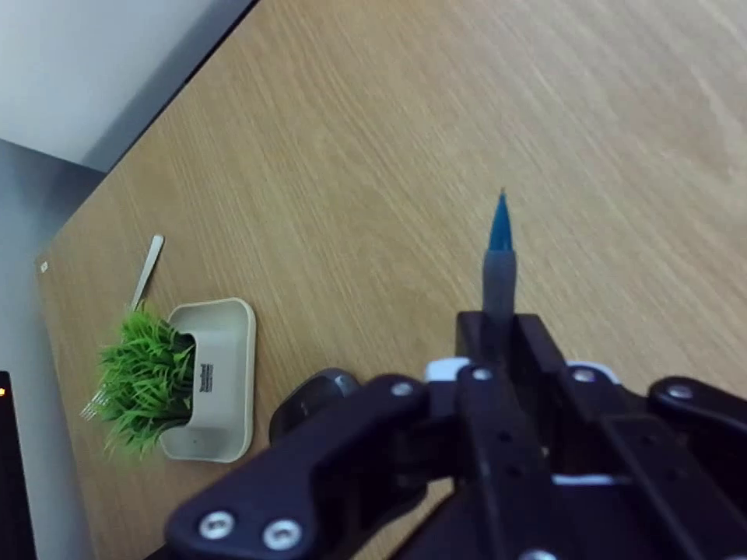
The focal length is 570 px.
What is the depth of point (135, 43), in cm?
74.1
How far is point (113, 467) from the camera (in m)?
0.584
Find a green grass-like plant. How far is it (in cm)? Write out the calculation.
Pixel: (146, 364)
Opposite edges: (102, 377), (192, 384)
Apparent size = sqrt((192 - 102)^2 + (384 - 377)^2) = 90 px
Physical size: about 7.5 cm
Depth = focal length * physical size / apparent size = 570 * 7.5 / 90 = 47.5 cm
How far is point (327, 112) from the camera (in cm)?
48.8
